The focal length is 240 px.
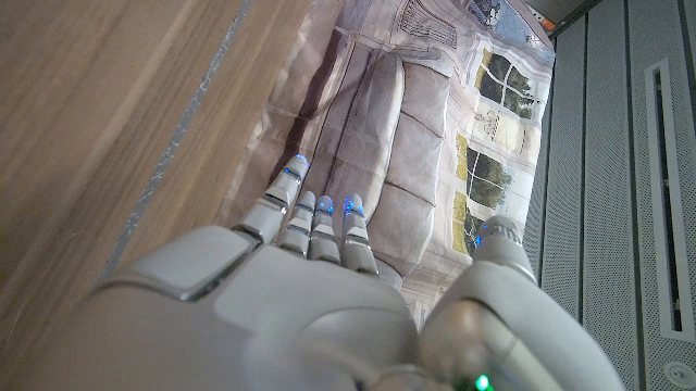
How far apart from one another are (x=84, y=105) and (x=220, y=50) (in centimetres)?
17.0

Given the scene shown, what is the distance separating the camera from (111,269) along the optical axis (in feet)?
0.75

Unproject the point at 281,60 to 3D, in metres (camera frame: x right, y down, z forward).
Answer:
(-0.161, -0.300, 0.545)

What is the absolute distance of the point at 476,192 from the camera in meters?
0.74

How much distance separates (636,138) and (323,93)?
1584 mm

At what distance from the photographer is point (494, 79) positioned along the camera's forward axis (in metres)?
0.83

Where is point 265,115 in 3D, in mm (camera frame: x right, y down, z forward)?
(-200, -189, 559)

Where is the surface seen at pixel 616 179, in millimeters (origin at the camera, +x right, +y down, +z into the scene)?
(1311, -111, 1200)

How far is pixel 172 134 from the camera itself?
0.804ft

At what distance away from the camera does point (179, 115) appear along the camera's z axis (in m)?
0.25

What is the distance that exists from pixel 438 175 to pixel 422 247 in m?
0.18

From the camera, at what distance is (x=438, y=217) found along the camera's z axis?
0.58 metres

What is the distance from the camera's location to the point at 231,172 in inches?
19.13

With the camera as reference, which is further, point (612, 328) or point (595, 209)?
point (595, 209)

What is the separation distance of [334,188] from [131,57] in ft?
1.23

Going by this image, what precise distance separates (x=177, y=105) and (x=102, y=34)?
98 millimetres

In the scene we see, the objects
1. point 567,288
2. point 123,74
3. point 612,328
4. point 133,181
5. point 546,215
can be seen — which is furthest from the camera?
point 546,215

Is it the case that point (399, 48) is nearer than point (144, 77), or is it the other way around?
point (144, 77)

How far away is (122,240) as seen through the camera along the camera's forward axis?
0.23 m

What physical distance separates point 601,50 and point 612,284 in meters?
1.35

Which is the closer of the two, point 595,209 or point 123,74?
point 123,74

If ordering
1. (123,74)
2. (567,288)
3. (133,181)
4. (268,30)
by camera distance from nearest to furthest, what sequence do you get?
(123,74), (133,181), (268,30), (567,288)

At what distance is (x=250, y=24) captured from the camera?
1.094 feet
